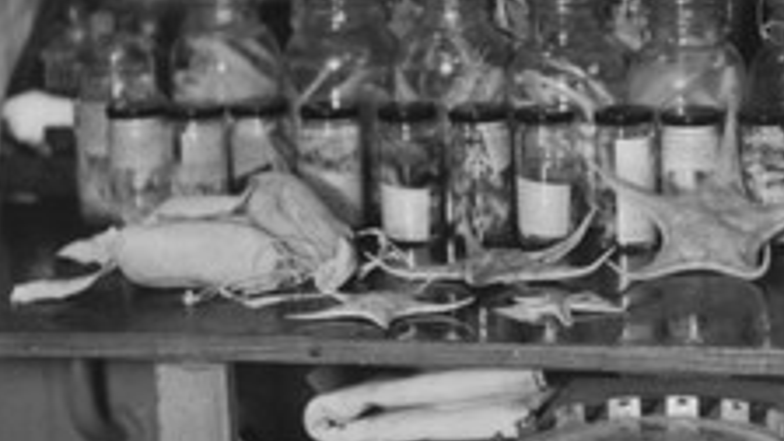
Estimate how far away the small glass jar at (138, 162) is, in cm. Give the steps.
Edge pixels: (137, 102), (137, 221)
True span: about 20.6 cm
Span in the image = 221 - 102 = 119 px
Focal length: about 3070 px
Distance from the camera = focal length * true span / span in the image = 3070 * 20.6 / 119 = 531.4 cm
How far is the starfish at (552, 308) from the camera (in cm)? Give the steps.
Edge pixels: (495, 307), (624, 311)
True span: about 20.4 cm
Span in the image = sqrt((624 - 495)^2 + (311 - 307)^2) = 129 px
Distance from the camera = focal length * true span / span in the image = 3070 * 20.4 / 129 = 485.5 cm
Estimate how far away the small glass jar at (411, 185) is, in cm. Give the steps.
Edge pixels: (407, 102), (407, 250)
True span: about 25.2 cm
Span in the image = 250 - 102 = 148 px
Distance from the camera = focal length * true span / span in the image = 3070 * 25.2 / 148 = 522.7 cm
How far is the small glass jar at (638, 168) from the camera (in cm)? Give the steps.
Edge pixels: (625, 104), (625, 252)
True span: about 24.6 cm
Span in the image = 252 - 104 = 148 px
Distance from the camera = focal length * true span / span in the image = 3070 * 24.6 / 148 = 510.3 cm
